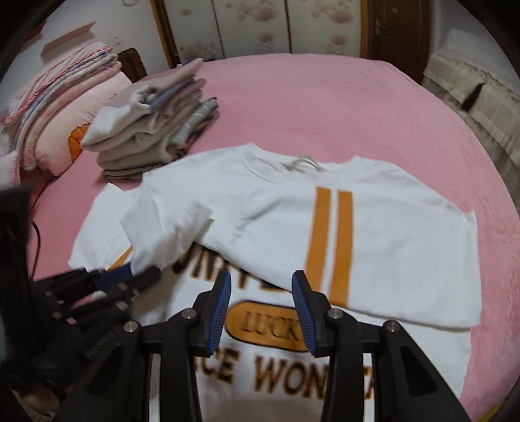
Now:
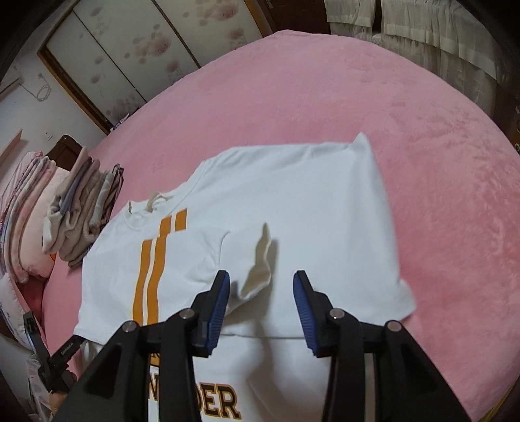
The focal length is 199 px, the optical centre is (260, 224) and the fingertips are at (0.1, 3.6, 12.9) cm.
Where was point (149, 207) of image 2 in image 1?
[291, 165]
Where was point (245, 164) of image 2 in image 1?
[402, 185]
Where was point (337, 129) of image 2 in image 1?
[457, 198]
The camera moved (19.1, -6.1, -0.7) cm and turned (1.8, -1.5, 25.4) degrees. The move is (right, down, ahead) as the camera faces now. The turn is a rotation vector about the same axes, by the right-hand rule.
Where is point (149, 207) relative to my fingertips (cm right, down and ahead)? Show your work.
Match in image 1: (291, 165)
Lens distortion: too large to triangulate
Depth by eye ~ 28.2 cm
Right of the camera ~ -17.8 cm
Down from the camera ~ -2.6 cm
From the fingertips = (right, down, depth) - fingertips = (-17.8, -2.6, 28.2) - (0.1, 3.6, 12.9) = (-17.9, -6.2, 15.3) cm
Is that point where the fingertips would close? no
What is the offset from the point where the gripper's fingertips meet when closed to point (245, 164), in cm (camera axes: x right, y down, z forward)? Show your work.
Match in image 1: (402, 185)
Lens distortion: too large to triangulate
Depth by eye ~ 23.9 cm
Right of the camera ~ -1.9 cm
Down from the camera ~ -7.4 cm
From the fingertips = (right, down, depth) - fingertips = (-1.9, -7.4, 23.9) - (0.1, 3.6, 12.9) = (-2.0, -11.0, 11.0) cm
Is that point where the fingertips would close? no
